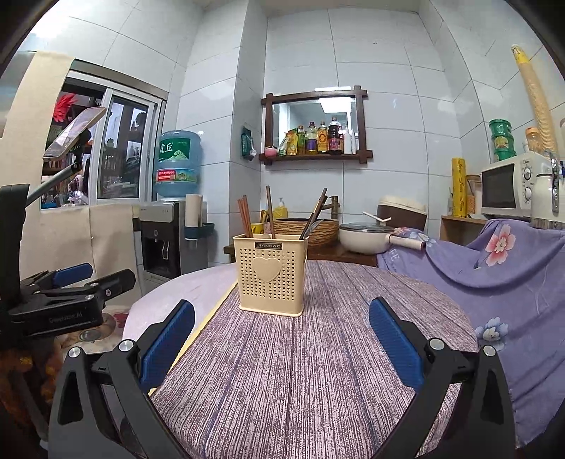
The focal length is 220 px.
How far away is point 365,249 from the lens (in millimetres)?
941

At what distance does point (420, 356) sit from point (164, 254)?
3.985ft

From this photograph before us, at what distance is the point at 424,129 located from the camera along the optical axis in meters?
1.100

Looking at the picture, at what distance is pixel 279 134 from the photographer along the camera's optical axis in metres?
1.457

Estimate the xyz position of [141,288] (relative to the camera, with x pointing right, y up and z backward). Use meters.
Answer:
(-0.873, -0.317, -1.118)

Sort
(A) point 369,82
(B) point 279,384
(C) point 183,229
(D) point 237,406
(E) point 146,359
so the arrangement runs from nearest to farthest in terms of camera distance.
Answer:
(E) point 146,359 < (D) point 237,406 < (B) point 279,384 < (C) point 183,229 < (A) point 369,82

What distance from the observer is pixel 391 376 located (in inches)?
8.43

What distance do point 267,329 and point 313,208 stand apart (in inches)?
45.67

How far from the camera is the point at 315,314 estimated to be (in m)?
0.419

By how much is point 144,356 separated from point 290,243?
333mm

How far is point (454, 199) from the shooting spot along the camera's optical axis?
988 millimetres

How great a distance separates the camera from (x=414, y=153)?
116.1 centimetres

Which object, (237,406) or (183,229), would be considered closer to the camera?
(237,406)

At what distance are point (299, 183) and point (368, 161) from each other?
0.494 metres

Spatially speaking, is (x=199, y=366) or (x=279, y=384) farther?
(x=199, y=366)

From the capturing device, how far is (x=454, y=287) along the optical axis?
59.1 cm

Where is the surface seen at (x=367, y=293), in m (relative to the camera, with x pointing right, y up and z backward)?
(0.216, -0.141, -0.509)

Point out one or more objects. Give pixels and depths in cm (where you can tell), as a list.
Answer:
- pot (367, 236): 91.6 cm
- purple floral cover (501, 268)
- purple striped cloth (300, 370): 25.0 cm
